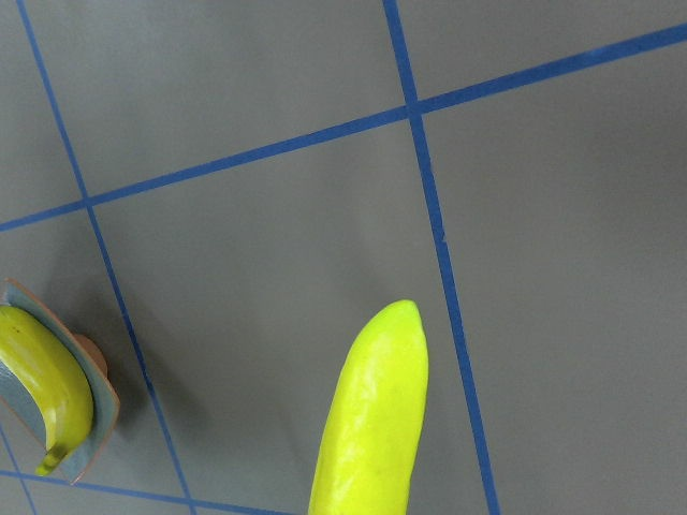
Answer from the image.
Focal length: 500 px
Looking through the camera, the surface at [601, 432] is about 38.4 centimetres away.
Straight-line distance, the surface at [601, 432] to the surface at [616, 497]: 5.8 centimetres.
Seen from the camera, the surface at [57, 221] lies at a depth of 60.4 centimetres.
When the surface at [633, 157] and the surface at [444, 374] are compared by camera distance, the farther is the surface at [444, 374].
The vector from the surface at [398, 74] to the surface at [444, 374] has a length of 25.2 centimetres.
